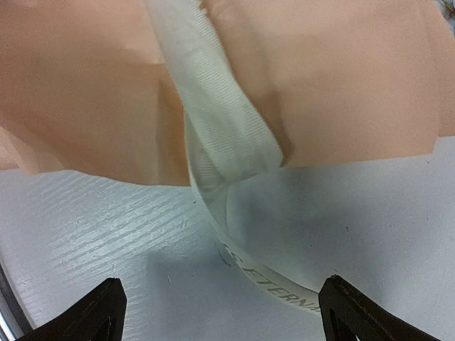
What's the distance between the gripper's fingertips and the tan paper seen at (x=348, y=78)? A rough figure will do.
around 0.14 metres
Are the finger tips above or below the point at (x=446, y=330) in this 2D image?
above
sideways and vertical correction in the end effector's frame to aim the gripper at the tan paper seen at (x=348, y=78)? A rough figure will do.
right by 0.08 metres, up by 0.08 metres
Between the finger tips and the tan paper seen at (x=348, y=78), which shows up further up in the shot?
the tan paper seen at (x=348, y=78)
